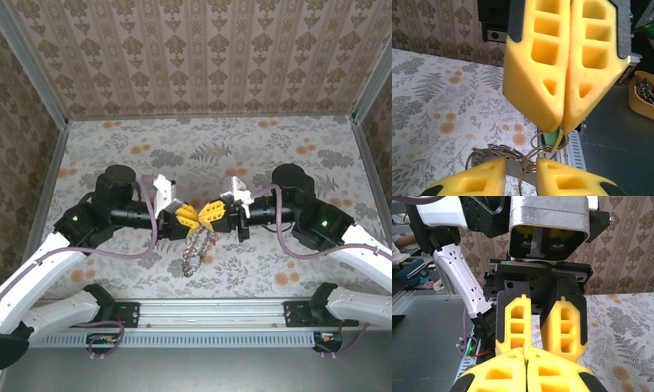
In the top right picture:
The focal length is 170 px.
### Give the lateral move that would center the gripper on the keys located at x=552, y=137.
Right: 1.4 cm

